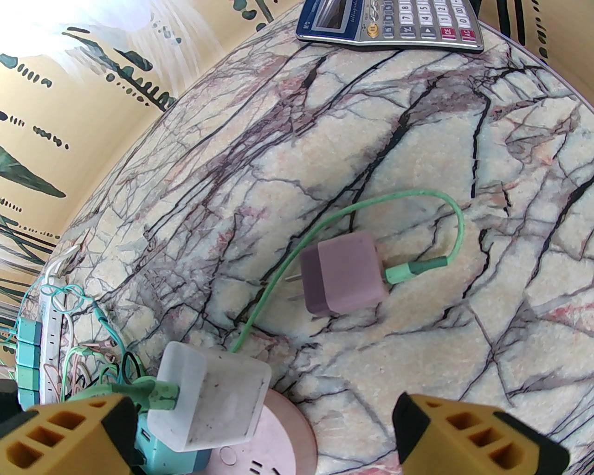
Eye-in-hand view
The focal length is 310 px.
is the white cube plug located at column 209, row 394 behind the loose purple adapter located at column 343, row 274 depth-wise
No.
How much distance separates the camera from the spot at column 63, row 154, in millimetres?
About 436 mm.
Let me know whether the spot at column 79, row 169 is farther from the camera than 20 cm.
Yes.
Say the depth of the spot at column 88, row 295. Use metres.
About 0.383 m.
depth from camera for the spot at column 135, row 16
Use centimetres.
About 31.3 cm.
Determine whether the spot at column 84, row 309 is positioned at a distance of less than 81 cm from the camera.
Yes.
